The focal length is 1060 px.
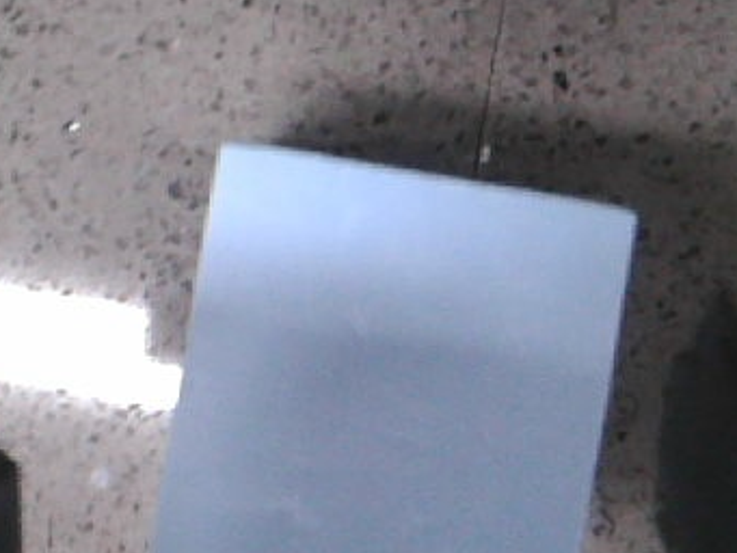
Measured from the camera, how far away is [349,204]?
147 millimetres

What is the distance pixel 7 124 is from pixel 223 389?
0.087 m

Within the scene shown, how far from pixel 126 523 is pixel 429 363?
92 mm

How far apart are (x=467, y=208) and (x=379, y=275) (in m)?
0.015

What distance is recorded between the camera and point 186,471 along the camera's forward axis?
5.94 inches

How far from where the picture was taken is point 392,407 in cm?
15.0

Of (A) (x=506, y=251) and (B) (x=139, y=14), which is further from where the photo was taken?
(B) (x=139, y=14)

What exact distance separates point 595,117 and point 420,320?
0.076m

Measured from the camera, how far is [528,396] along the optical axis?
0.150 m

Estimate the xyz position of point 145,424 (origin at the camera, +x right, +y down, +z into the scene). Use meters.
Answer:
(-0.044, 0.029, 0.210)

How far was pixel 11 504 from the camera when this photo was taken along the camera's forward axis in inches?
4.66

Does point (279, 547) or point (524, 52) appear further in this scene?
point (524, 52)

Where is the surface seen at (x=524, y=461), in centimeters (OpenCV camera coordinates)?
(2.1, 2.5, 15.0)

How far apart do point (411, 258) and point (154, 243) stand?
0.249ft

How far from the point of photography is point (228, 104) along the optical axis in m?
0.204

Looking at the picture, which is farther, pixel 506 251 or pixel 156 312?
pixel 156 312

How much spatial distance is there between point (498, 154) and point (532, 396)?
0.224 feet

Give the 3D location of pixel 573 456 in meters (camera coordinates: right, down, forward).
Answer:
(0.028, 0.024, 0.150)

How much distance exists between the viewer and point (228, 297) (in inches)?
5.85

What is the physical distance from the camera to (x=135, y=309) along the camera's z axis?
0.208 meters

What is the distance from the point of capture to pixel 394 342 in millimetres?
149
